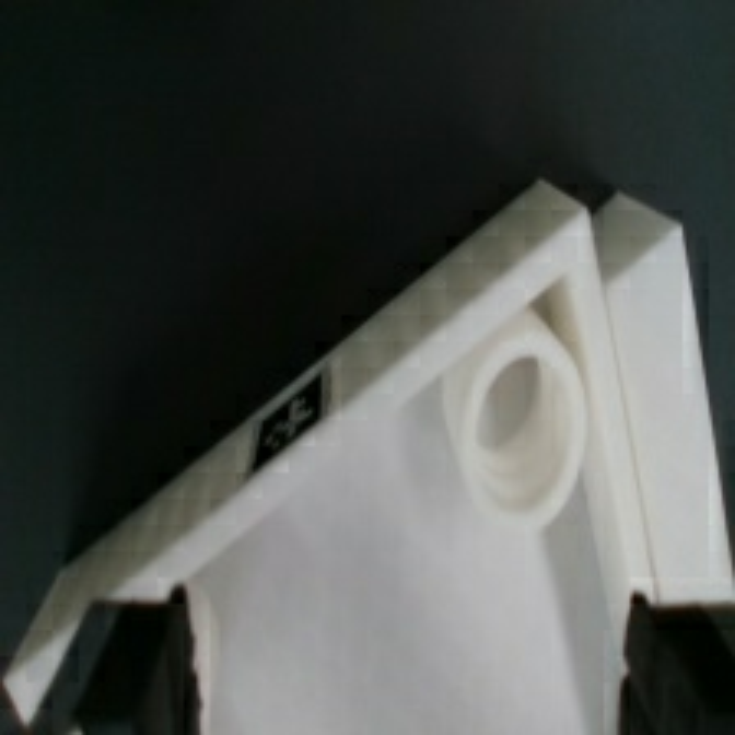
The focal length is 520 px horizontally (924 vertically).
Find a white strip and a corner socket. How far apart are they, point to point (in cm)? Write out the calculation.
White strip: at (657, 329), depth ~ 13.7 cm
Corner socket: at (520, 428), depth ~ 16.1 cm
Difference across the image ~ 3.4 cm
Depth difference = 16.1 - 13.7 = 2.4 cm
Distance = sqrt(difference across the image**2 + depth difference**2) = sqrt(3.4**2 + 2.4**2) = 4.2 cm
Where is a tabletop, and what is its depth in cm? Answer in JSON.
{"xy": [231, 208], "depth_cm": 14.9}
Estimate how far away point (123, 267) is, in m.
0.149
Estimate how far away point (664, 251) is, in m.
0.133
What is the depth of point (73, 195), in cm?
14.5
